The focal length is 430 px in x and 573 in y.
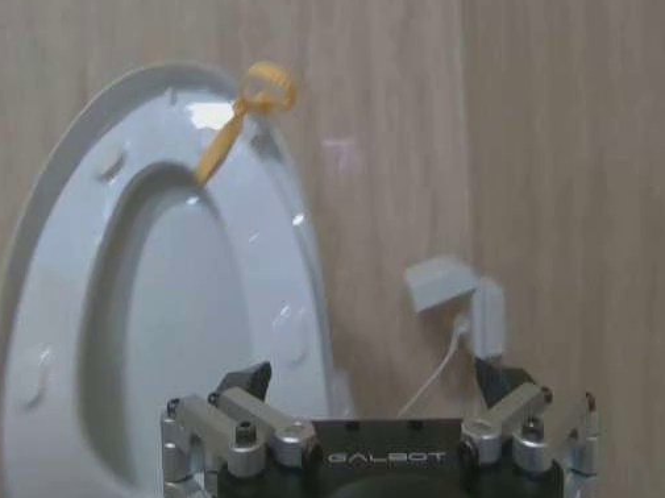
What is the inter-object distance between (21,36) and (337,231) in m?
0.621

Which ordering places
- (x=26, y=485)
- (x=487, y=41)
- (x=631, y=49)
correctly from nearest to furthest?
(x=631, y=49) → (x=26, y=485) → (x=487, y=41)

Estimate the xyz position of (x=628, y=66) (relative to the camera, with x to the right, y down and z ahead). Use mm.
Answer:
(263, -121, 361)

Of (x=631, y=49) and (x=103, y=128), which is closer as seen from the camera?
(x=631, y=49)

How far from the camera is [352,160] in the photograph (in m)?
0.804

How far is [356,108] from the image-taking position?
0.797 m

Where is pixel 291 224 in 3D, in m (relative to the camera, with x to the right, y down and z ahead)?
(-0.047, -0.022, 0.508)

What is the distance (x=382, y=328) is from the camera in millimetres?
816

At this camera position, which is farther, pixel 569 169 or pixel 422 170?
pixel 422 170

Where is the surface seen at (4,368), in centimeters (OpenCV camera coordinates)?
(-38.2, 10.4, 52.2)

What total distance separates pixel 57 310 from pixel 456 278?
21.24 inches

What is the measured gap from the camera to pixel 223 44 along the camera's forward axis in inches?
31.22

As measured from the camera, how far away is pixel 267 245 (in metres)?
0.506

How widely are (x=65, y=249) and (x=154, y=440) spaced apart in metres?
0.204

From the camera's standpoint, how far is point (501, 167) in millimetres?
644

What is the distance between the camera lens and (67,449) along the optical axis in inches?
19.32

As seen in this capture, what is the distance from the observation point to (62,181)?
562 millimetres

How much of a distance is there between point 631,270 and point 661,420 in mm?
99

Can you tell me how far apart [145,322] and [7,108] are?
494 mm

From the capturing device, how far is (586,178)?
0.432m

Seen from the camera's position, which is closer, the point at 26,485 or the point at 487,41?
the point at 26,485

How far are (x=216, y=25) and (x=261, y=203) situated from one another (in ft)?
1.315

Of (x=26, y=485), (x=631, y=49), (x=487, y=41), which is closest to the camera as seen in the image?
(x=631, y=49)
